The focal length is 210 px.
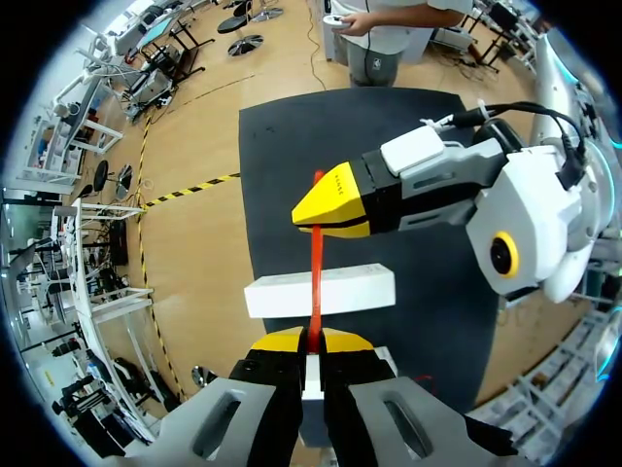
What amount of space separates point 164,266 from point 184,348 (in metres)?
0.762

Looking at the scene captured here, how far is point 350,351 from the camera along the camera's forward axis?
0.088m

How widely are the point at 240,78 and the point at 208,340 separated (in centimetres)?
217.3

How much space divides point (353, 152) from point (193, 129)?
5.061 ft

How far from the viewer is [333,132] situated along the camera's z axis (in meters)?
0.453

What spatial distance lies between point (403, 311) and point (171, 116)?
2.243m

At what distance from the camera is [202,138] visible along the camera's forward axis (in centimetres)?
128.7

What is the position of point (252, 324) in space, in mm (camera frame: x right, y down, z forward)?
(-442, 583, 1301)

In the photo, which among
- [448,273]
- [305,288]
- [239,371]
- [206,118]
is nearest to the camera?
[239,371]

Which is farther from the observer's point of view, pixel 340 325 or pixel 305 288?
pixel 340 325

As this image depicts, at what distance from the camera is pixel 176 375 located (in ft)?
4.627

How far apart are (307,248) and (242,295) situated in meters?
1.021

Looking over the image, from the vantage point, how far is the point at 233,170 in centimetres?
127.2

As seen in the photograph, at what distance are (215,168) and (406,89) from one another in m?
1.301

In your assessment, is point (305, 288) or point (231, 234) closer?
point (305, 288)

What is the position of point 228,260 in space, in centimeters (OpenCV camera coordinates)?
(-58.5, 13.2, 129.7)

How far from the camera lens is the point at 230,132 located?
4.151ft

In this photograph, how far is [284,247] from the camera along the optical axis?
470mm

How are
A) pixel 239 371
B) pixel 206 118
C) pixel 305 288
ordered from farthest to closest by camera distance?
pixel 206 118, pixel 305 288, pixel 239 371

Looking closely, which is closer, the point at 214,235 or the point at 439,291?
the point at 439,291

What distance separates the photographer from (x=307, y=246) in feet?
1.529

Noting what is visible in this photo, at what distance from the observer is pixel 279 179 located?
1.531 ft

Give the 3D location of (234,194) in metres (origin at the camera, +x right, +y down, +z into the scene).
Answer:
(-0.542, -0.310, 1.277)
